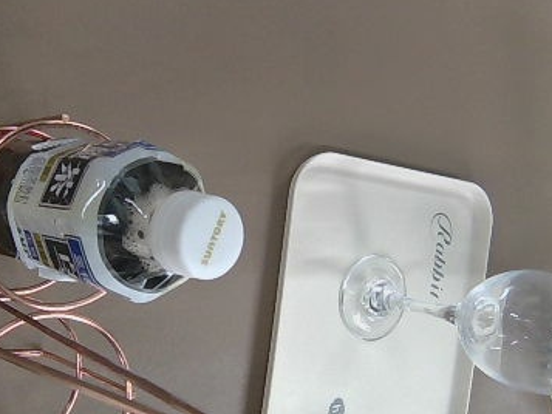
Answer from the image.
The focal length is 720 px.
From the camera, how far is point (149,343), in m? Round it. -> 0.47 m.
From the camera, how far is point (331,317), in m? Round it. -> 0.56 m.
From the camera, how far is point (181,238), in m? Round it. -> 0.25 m.
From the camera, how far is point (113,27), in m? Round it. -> 0.45 m.
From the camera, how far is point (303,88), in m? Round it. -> 0.54 m.
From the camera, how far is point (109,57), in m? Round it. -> 0.45 m.
